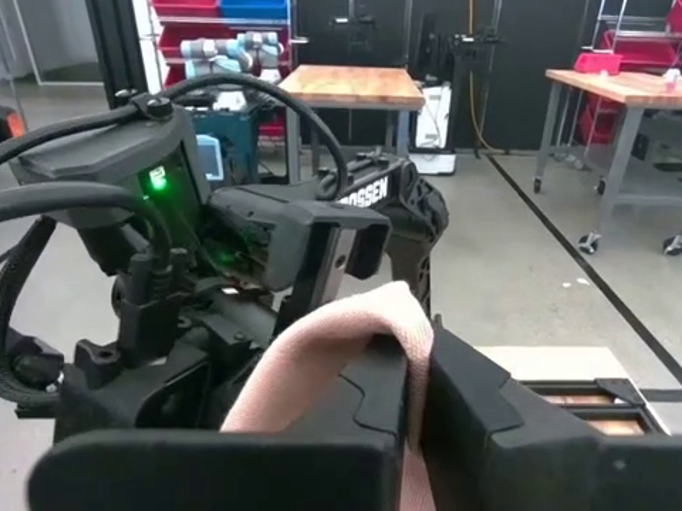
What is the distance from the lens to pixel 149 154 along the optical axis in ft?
0.673

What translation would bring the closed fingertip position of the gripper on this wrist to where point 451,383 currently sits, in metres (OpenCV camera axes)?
(0.002, 0.001, -0.037)

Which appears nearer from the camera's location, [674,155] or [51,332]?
[51,332]

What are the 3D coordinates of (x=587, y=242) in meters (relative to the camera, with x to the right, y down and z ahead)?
(1.605, -0.088, 2.896)

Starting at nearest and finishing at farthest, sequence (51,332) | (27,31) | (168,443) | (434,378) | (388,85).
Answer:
(168,443), (434,378), (51,332), (388,85), (27,31)

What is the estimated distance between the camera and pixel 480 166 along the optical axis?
4.520 metres

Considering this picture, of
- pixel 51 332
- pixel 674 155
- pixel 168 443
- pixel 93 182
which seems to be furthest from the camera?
pixel 674 155

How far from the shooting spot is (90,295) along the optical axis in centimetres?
247.9

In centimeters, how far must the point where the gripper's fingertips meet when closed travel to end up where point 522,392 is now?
4.3

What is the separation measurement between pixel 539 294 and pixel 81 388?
8.562 feet

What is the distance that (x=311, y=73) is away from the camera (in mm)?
3151

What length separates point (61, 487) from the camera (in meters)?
0.036

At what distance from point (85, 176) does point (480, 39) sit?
15.280ft

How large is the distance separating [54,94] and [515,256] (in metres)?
5.170

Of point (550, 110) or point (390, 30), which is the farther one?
point (390, 30)

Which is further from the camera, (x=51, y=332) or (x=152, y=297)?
(x=51, y=332)

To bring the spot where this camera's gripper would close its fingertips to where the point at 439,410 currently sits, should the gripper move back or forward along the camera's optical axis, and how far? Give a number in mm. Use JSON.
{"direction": "back", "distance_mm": 31}

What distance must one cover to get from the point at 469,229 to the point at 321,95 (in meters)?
1.491

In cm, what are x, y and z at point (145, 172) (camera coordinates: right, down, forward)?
(-8.7, -3.7, 20.7)

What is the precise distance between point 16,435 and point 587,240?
3.106 metres

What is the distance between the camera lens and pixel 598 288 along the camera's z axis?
8.337 ft

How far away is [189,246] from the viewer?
9.19 inches

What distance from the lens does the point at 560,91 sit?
3665mm

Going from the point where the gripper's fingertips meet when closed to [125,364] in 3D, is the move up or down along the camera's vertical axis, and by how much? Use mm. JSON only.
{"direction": "down", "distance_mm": 26}

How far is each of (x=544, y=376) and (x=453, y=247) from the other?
223.6 cm

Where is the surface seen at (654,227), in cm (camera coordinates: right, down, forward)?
(228.3, -20.2, 321.0)

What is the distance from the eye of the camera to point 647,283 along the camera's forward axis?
2.579 meters
